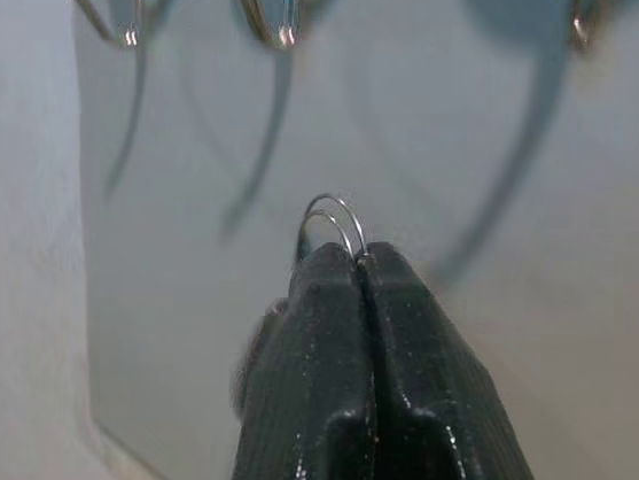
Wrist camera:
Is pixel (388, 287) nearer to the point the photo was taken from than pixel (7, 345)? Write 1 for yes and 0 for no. 1
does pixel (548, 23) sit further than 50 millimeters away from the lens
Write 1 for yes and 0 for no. 1
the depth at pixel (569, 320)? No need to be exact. Looks like 87 millimeters.
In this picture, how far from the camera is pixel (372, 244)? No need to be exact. Depth: 104 millimeters.
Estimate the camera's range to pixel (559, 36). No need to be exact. I'd estimate 81 millimeters.
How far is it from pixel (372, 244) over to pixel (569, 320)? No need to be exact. ~42 millimeters
